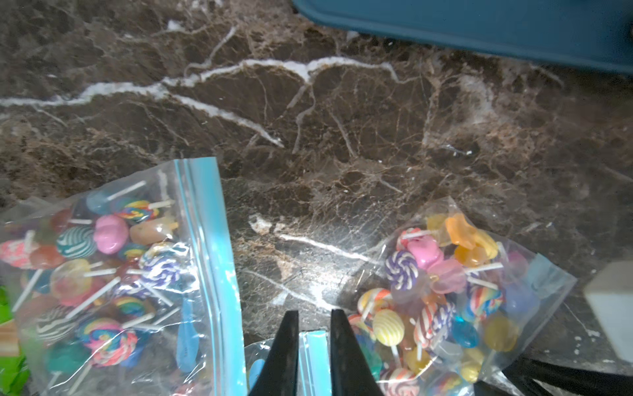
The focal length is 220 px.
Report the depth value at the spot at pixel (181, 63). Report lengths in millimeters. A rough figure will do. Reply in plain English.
148 mm.
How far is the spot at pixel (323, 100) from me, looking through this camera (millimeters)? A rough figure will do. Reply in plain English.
Somewhere near 147 mm.
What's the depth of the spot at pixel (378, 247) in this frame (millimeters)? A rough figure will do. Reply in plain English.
About 159 mm from the camera.
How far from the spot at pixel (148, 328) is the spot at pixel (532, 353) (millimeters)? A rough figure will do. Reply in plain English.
They're about 279 mm apart.
